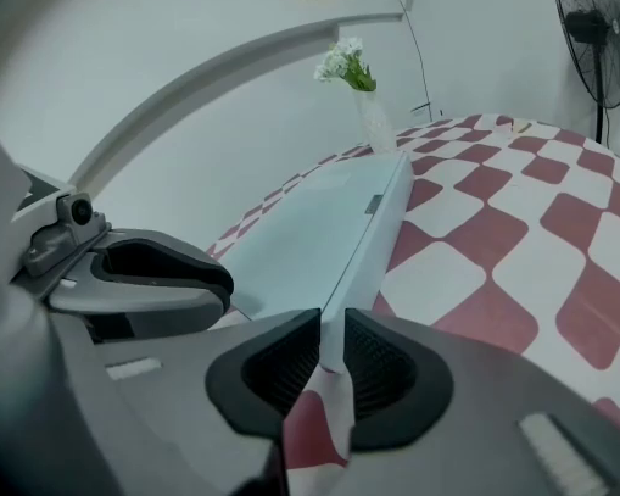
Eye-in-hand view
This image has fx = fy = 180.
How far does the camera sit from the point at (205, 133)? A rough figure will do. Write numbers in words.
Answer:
Eighty-five centimetres.
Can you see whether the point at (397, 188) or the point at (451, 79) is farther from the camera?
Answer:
The point at (451, 79).
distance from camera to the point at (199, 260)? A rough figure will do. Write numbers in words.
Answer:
Twelve centimetres.
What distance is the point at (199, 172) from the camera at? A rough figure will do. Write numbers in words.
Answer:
Ninety-four centimetres.
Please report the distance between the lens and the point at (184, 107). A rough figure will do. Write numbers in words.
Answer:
Seventy-five centimetres.
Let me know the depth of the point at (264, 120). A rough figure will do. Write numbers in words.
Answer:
Ninety-one centimetres.
